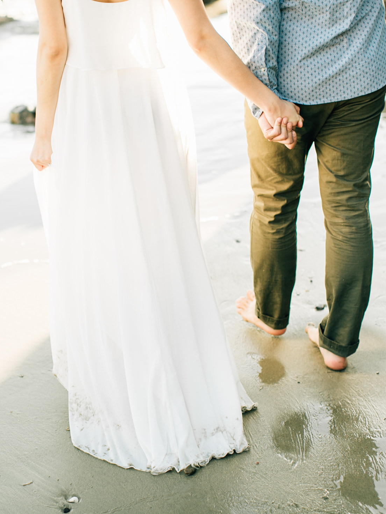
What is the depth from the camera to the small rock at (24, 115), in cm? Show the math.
Edges: (9, 115), (35, 115)
True size parallel to the image plane ≈ 25.4 cm
Apparent size = 35 − 9 = 26 px
Focal length ≈ 520 px
Depth = focal length × true size / apparent size = 520 × 25.4 / 26 = 508.0 cm
